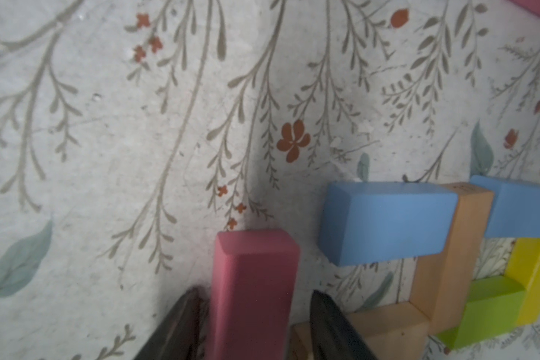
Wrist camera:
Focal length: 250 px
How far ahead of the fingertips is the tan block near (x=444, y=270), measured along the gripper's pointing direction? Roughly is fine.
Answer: approx. 3cm
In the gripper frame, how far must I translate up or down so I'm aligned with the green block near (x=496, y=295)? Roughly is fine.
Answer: down: 5cm
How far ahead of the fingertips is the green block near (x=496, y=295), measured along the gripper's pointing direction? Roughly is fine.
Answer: approx. 4cm
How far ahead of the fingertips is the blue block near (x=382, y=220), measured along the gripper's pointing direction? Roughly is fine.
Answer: approx. 2cm
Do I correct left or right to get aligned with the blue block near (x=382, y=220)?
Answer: right
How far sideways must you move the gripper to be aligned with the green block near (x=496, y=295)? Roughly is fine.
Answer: right: 14cm
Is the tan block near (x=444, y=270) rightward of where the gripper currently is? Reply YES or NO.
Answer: YES
